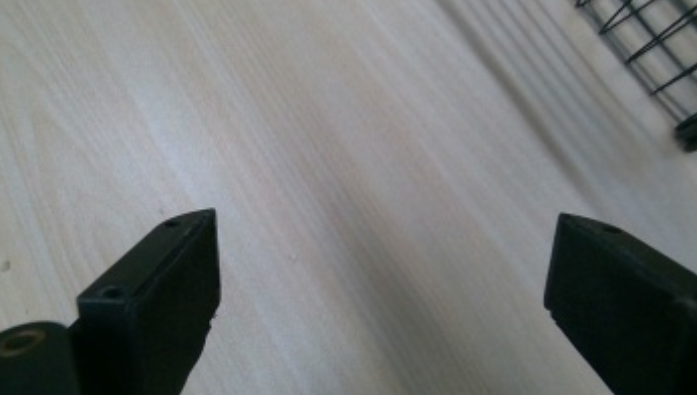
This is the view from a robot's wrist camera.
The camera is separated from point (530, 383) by 14.1 centimetres.
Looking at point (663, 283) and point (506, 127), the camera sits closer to point (663, 283).
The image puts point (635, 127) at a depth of 14.7 centimetres.
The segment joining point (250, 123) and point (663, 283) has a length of 13.2 centimetres.
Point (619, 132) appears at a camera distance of 14.8 centimetres.
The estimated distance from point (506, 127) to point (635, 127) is 4.2 centimetres.
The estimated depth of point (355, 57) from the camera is 16.0 centimetres.
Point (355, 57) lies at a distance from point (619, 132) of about 9.4 centimetres.
